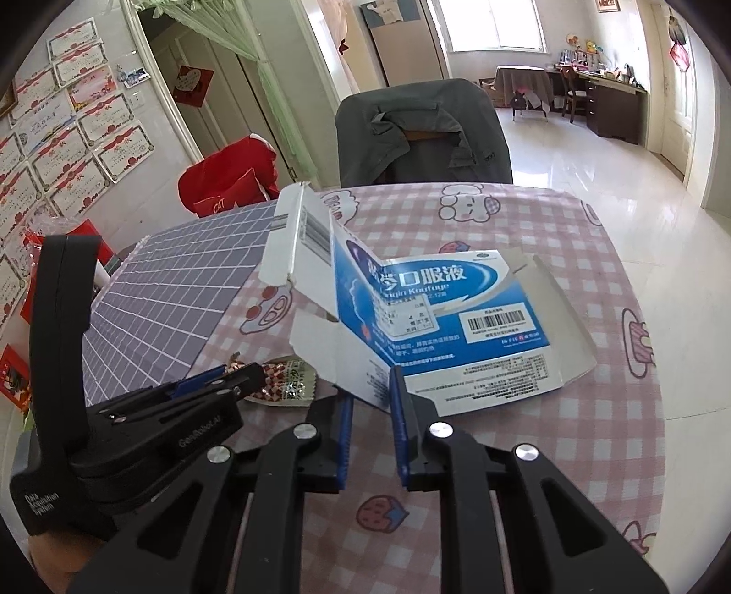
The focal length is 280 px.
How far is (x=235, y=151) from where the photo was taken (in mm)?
763

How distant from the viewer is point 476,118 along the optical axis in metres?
0.623

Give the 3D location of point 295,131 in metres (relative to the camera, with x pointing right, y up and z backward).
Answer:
(-0.521, 1.231, -1.794)

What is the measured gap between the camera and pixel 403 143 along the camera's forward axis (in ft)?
2.590

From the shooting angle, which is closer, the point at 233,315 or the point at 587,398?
the point at 587,398

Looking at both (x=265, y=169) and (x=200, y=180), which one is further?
(x=200, y=180)

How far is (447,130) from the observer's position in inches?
26.68

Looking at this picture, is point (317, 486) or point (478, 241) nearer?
point (317, 486)

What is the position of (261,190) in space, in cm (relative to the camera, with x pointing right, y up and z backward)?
(-32.3, 33.4, -79.6)

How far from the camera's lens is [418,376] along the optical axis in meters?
0.148

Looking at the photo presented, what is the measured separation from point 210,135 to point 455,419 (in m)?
2.417

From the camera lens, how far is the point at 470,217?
249 mm

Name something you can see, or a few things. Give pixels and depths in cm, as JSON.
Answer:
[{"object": "opened blue-and-white carton", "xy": [439, 316], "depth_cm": 16.7}]

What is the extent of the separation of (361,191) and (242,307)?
0.204 meters

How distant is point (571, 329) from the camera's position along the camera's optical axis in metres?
0.145

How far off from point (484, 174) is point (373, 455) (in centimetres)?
82.0

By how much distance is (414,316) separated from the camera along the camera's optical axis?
0.170 meters

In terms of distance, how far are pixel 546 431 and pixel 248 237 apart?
0.387 m
